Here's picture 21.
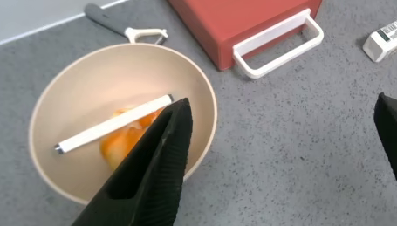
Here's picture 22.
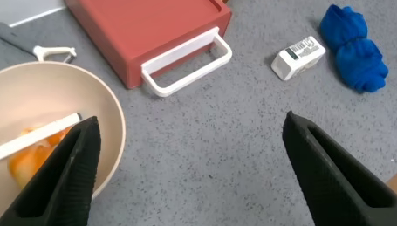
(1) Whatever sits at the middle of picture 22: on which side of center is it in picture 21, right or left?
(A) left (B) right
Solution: (B) right
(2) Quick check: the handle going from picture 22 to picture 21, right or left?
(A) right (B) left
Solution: (A) right
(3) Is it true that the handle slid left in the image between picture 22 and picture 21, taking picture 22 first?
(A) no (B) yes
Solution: (A) no
